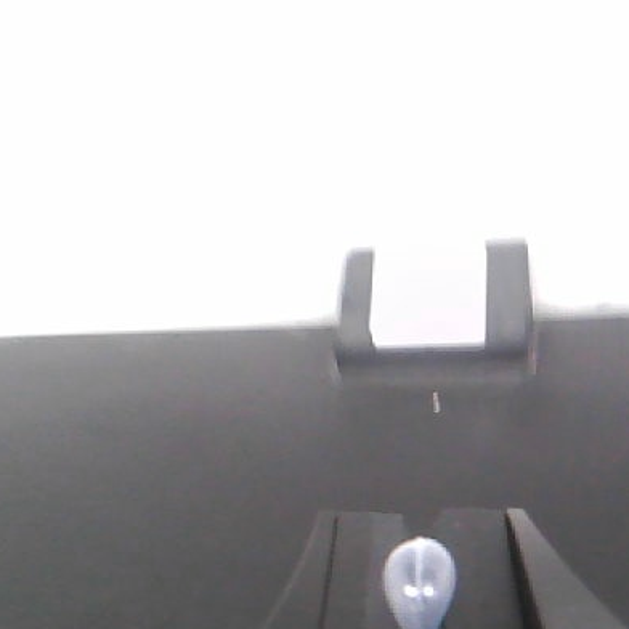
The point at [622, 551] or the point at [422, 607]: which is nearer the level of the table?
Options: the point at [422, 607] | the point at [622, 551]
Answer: the point at [622, 551]
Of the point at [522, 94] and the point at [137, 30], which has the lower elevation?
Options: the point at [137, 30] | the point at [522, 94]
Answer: the point at [522, 94]
